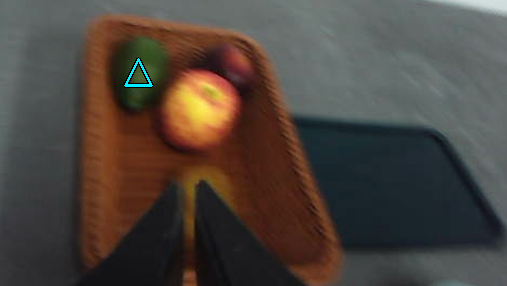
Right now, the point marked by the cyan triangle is 34.3 centimetres from the gripper tips.
